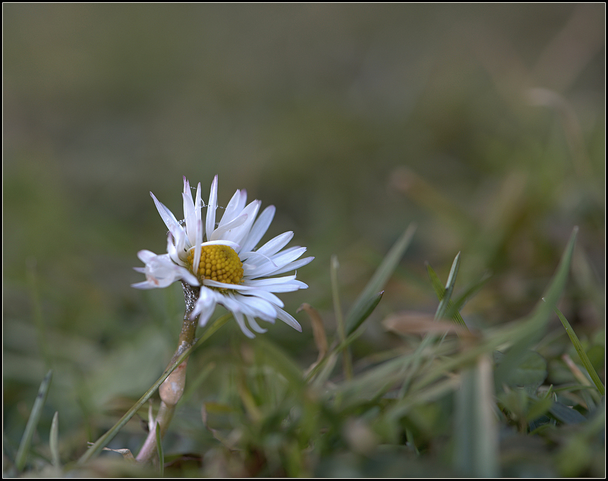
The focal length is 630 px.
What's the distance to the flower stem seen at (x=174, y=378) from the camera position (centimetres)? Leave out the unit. 7.6
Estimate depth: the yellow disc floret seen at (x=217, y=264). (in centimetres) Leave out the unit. 7.6
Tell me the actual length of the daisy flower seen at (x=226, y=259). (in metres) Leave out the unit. 0.025
